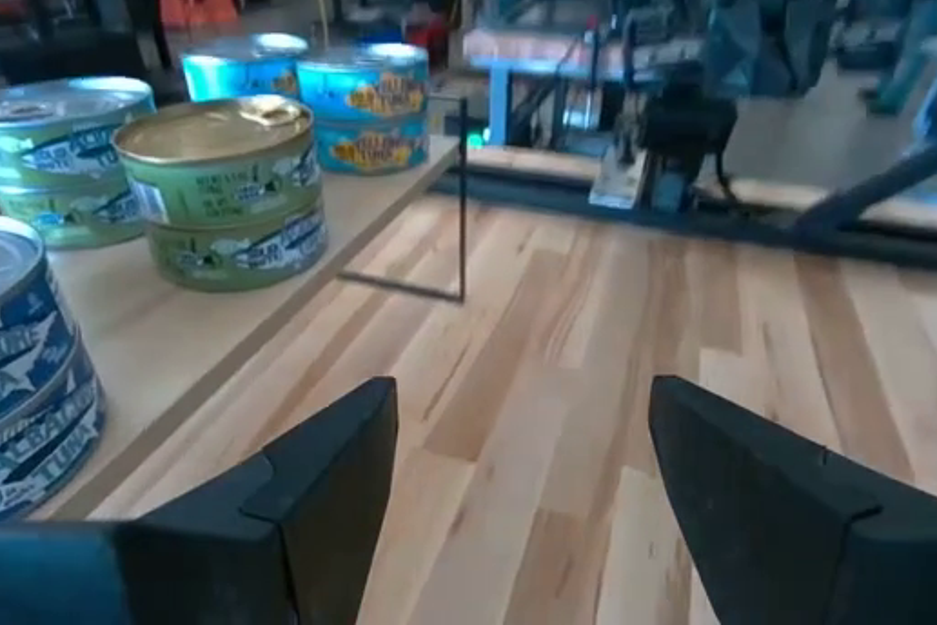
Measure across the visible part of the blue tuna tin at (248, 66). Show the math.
True size ≈ 7.2 cm
Edges: (184, 69), (293, 64)
Apparent size = √((293 − 184)² + (69 − 64)²) = 109 px
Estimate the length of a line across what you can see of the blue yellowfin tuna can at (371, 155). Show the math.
True size ≈ 3.2 cm
Edges: (370, 123), (373, 174)
Apparent size = √((373 − 370)² + (174 − 123)²) = 51 px
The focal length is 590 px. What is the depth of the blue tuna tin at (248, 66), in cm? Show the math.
Depth = focal length × true size / apparent size = 590 × 7.2 / 109 = 39.0 cm
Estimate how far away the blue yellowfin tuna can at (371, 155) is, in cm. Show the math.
Depth = focal length × true size / apparent size = 590 × 3.2 / 51 = 37.0 cm
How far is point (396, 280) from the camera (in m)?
0.550
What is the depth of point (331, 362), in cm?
45.2
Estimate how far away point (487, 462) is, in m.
0.372
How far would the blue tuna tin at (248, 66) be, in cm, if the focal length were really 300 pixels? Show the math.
Depth = focal length × true size / apparent size = 300 × 7.2 / 109 = 19.8 cm
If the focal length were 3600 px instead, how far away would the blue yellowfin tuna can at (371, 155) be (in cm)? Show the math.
Depth = focal length × true size / apparent size = 3600 × 3.2 / 51 = 225.9 cm
